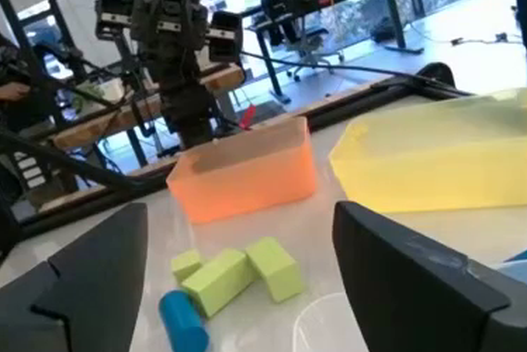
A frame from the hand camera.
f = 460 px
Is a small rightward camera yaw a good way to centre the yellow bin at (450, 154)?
Yes
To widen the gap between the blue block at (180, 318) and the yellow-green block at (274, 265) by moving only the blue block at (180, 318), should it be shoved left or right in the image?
Left
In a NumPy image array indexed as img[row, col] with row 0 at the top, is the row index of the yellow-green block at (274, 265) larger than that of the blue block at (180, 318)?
No
